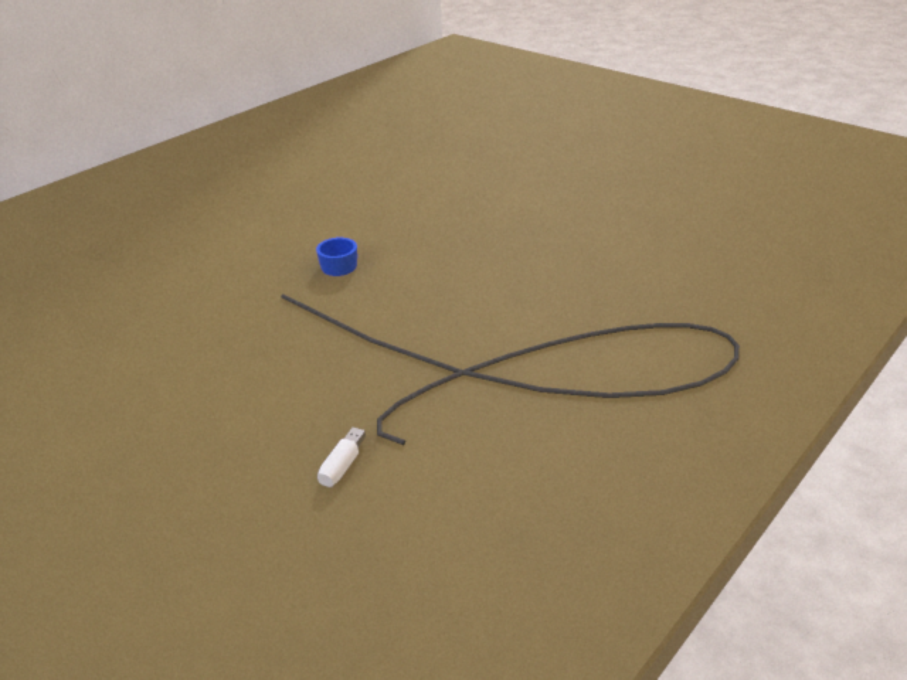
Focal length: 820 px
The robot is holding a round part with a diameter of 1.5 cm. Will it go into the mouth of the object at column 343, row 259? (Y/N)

Y

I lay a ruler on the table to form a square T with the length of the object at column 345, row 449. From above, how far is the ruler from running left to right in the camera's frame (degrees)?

24

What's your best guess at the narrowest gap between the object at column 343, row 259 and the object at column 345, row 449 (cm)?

18.2

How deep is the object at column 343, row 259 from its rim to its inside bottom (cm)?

1.3

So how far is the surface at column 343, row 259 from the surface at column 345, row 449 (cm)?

20.3

